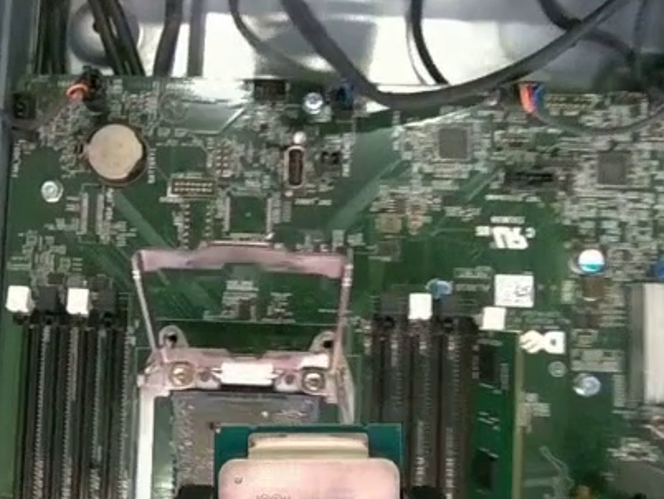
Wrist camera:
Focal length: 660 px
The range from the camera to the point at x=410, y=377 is 23 cm.
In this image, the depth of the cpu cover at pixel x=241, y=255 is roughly 24 cm.
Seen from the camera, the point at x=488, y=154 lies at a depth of 25 cm.
